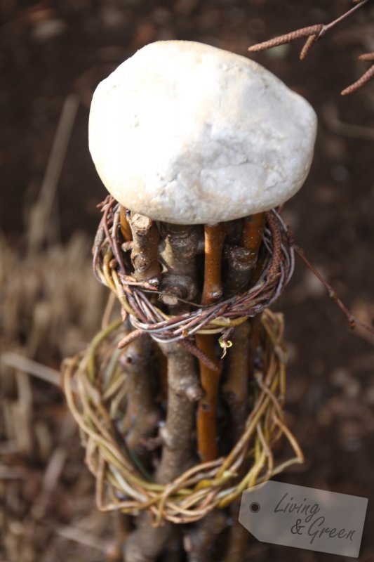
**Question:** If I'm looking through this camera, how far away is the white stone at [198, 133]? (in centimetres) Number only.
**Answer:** 56.4

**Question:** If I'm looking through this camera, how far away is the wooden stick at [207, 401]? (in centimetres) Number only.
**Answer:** 70.1

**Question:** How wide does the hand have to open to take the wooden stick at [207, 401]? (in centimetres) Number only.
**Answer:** 1.2

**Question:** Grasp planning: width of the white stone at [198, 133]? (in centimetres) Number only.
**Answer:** 12.0

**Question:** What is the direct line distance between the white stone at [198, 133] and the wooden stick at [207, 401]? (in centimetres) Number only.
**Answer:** 20.9

